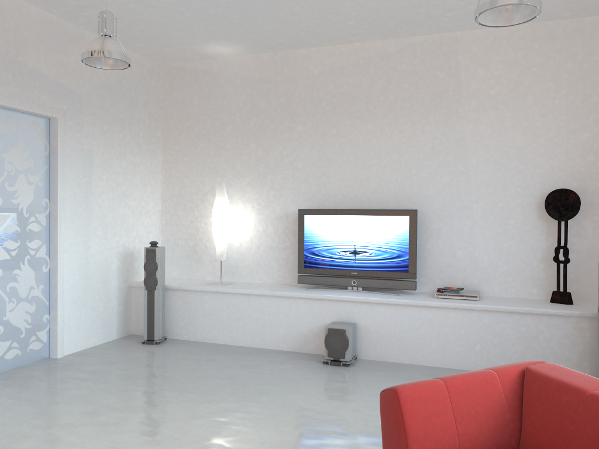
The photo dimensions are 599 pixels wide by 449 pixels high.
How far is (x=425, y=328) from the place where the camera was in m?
5.19

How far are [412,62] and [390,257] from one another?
2194mm

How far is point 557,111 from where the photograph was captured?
5287 mm

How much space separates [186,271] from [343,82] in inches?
124

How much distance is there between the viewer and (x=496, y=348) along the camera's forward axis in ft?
16.3

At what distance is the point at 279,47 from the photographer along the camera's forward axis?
6179 millimetres

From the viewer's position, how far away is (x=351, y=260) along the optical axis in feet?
19.1

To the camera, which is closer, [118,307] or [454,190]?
[454,190]

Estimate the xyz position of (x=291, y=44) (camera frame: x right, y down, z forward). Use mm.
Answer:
(-93, -2113, 6092)

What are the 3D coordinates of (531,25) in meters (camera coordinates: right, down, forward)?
(2.40, -2.06, 5.36)

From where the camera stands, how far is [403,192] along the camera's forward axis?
5.85m

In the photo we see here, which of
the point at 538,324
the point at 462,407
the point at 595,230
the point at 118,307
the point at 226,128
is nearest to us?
the point at 462,407

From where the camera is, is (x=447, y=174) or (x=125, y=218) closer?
(x=447, y=174)

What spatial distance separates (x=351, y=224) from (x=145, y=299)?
2510 millimetres

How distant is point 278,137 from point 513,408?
4.50 meters

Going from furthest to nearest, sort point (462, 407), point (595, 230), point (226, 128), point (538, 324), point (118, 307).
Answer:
point (226, 128), point (118, 307), point (595, 230), point (538, 324), point (462, 407)

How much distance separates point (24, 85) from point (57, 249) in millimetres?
1634

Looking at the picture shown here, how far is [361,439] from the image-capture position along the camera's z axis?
136 inches

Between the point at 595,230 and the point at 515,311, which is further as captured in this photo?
the point at 595,230

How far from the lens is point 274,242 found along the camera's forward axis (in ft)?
21.0

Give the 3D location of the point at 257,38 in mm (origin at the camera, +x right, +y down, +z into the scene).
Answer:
(-474, -2112, 5880)

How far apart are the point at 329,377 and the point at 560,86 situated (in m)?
3.72

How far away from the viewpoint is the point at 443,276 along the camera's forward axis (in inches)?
224
